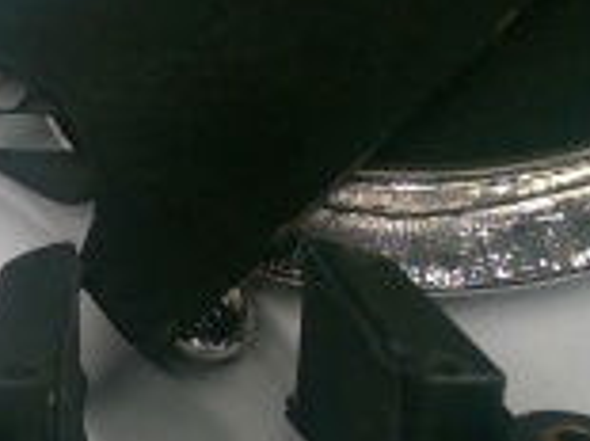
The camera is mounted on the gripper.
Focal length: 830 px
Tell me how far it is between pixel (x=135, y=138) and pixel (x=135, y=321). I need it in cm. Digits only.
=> 2.3
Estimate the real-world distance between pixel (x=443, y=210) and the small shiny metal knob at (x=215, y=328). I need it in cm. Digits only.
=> 3.1
